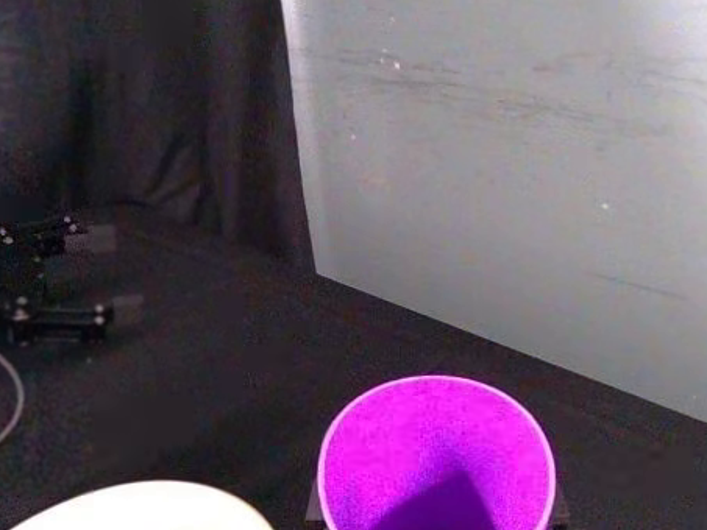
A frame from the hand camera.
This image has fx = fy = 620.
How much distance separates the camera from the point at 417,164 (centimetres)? about 88.7 cm
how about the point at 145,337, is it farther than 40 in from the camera no
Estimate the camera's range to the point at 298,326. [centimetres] about 55.7 cm
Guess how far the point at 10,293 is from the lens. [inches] about 15.2 in
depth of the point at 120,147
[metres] about 0.856 m
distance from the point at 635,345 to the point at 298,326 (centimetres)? about 44.8 cm
